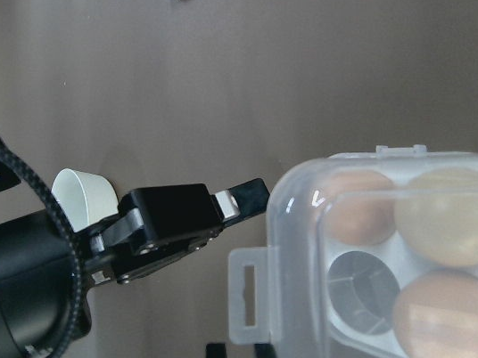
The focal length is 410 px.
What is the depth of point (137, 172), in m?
0.46
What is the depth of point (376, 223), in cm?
18.6
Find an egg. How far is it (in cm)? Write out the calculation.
Pixel: (440, 222)
Edge pixels: (440, 169), (440, 264)
Size in the image = 264 - 169 = 95 px
Actual size ~ 4.0 cm
Depth = focal length * actual size / size in the image = 410 * 4.0 / 95 = 17.3 cm
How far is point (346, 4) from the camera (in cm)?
26.1
